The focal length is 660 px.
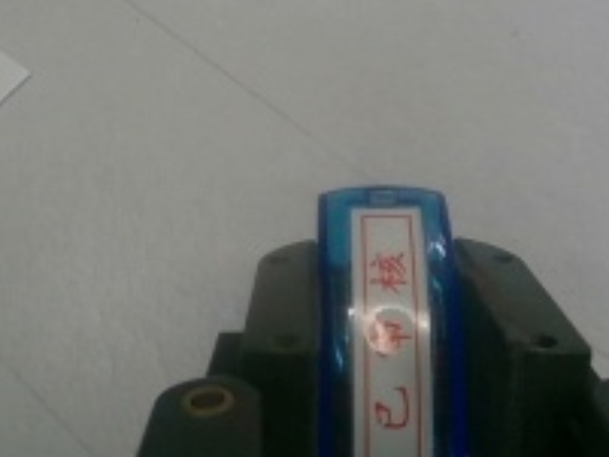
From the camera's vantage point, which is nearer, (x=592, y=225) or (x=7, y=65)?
(x=592, y=225)

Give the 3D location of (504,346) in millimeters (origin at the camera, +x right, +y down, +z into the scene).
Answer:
(23, 14, 74)

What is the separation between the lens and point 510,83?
17.6cm

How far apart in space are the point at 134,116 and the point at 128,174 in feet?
0.057

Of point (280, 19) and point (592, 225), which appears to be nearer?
point (592, 225)

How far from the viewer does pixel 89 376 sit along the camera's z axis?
0.502 ft

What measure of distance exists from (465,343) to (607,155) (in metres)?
0.103

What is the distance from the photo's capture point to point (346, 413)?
82 mm

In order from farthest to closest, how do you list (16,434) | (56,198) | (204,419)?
(56,198) → (16,434) → (204,419)

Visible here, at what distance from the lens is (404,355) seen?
3.27 inches

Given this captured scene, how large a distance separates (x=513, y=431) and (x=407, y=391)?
1.4cm

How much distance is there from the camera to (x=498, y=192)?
16.4cm

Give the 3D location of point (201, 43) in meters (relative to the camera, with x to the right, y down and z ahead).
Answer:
(-0.028, -0.051, 0.187)

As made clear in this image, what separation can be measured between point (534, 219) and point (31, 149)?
131mm

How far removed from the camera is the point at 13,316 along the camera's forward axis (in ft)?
0.526

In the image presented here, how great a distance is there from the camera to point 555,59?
0.178 m

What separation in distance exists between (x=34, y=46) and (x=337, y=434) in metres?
0.156

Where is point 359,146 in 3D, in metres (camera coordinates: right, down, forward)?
(0.014, -0.021, 0.171)

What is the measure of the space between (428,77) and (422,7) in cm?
2.3

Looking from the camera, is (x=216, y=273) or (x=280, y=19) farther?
(x=280, y=19)

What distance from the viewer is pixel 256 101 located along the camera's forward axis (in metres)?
0.179

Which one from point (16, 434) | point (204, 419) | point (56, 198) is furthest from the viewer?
point (56, 198)

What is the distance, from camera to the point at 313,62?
0.183 m
